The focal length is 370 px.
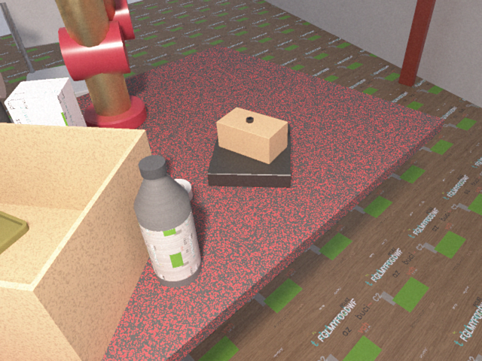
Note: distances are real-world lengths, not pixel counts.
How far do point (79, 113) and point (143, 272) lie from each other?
310 millimetres

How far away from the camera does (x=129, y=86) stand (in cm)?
103.1

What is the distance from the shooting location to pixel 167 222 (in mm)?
431

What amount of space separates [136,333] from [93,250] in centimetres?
13.3

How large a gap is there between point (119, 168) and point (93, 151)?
4.91 inches

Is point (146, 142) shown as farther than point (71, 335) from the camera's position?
Yes

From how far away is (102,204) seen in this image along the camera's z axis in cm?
41.4

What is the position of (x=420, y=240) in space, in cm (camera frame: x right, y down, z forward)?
(76.4, 25.5, 157.3)

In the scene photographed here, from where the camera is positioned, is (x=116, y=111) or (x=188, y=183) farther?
(x=116, y=111)

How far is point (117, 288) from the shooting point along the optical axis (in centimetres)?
46.2

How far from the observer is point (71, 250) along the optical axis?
1.193 ft

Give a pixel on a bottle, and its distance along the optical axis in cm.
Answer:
(167, 225), 43.4 cm

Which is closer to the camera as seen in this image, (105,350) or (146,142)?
(105,350)

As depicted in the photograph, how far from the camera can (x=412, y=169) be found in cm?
194.2

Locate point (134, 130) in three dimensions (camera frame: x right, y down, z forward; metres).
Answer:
(-0.147, -0.069, 0.511)

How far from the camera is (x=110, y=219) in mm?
434

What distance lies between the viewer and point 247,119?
672mm

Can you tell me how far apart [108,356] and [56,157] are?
11.90 inches
